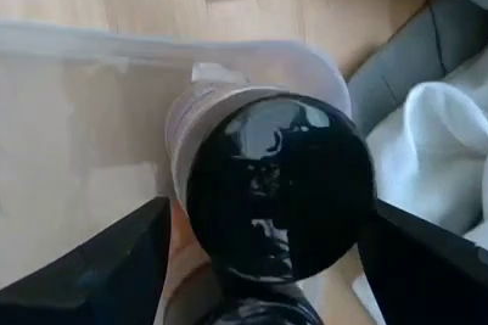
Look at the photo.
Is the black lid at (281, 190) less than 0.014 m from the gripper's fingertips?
no
